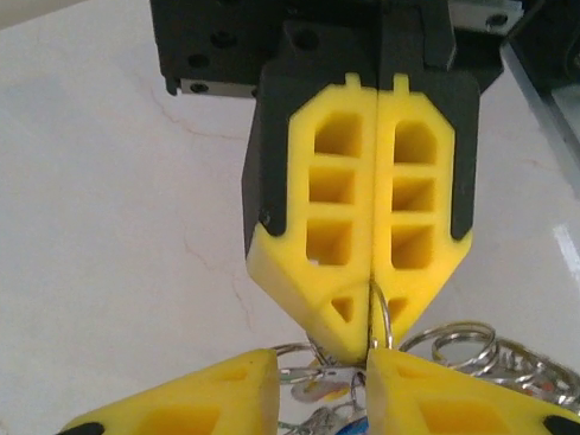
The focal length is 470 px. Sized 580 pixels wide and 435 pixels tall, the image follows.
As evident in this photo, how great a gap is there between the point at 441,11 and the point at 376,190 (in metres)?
0.048

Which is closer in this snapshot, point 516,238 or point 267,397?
point 267,397

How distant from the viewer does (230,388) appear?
7.6cm

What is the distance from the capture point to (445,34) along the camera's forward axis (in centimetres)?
10.8

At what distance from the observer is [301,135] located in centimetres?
10.0

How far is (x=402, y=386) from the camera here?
0.073m

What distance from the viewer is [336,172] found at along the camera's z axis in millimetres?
102

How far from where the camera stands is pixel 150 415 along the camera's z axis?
0.070 metres

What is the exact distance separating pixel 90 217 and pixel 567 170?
36.1cm

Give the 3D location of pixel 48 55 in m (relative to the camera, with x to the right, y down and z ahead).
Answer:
(-0.287, -0.193, 0.558)

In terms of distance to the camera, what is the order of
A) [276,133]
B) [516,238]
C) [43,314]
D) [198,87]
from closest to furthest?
[276,133] < [198,87] < [516,238] < [43,314]

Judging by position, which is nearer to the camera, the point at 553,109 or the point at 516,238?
the point at 516,238

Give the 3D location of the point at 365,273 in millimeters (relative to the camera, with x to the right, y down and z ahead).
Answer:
(17, 12, 103)

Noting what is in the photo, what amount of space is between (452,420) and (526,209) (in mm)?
246

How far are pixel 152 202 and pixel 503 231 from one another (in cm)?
26.5

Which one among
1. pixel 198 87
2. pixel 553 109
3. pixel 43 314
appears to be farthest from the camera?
pixel 43 314

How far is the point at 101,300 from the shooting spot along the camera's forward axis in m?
0.349

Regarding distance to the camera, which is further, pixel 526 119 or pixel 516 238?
pixel 526 119

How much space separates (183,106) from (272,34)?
339 millimetres

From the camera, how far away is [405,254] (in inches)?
4.42

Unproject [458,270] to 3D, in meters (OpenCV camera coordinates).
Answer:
(0.101, 0.032, 0.277)

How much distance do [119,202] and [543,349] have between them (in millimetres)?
328

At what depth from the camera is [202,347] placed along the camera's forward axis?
305 millimetres
